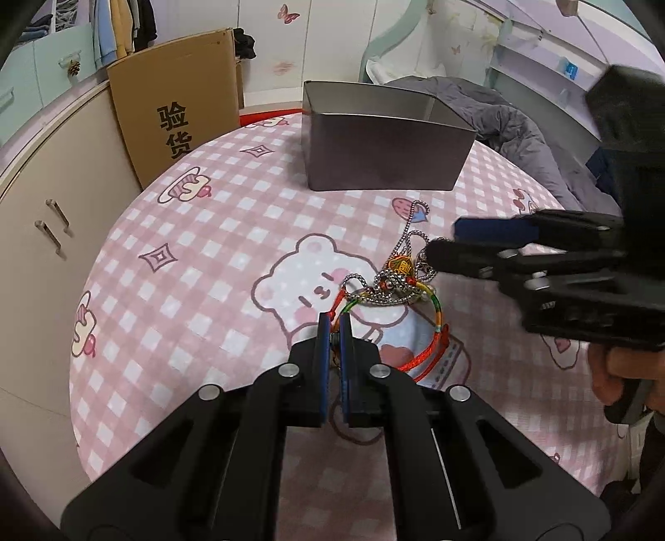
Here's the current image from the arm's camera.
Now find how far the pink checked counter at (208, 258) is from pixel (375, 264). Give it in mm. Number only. 110
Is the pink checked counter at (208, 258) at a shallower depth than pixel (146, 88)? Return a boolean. true
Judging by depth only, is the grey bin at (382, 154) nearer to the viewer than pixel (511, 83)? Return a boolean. true
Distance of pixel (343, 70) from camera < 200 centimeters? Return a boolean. true
